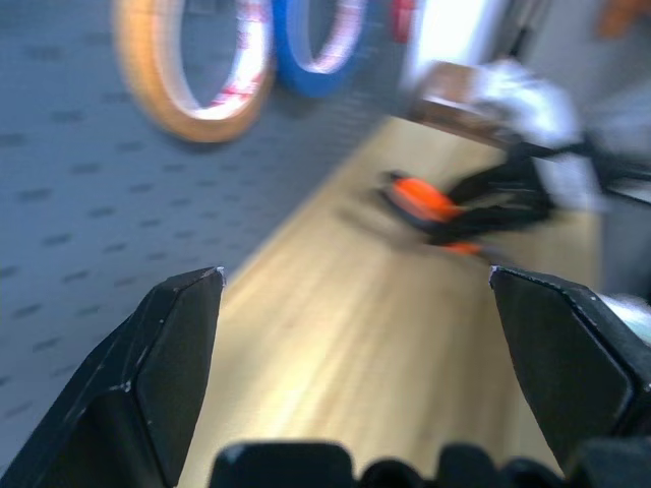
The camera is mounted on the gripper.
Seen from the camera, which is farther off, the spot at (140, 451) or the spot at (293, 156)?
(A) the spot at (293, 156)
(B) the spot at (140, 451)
(A) the spot at (293, 156)
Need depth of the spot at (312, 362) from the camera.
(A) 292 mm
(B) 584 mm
(A) 292 mm
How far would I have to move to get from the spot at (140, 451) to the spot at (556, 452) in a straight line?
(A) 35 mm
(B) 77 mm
(B) 77 mm
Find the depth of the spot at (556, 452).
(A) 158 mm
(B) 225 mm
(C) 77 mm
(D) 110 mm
(C) 77 mm
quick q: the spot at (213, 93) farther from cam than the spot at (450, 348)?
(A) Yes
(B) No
(B) No
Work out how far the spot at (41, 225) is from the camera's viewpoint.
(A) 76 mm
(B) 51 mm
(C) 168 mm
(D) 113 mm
(C) 168 mm
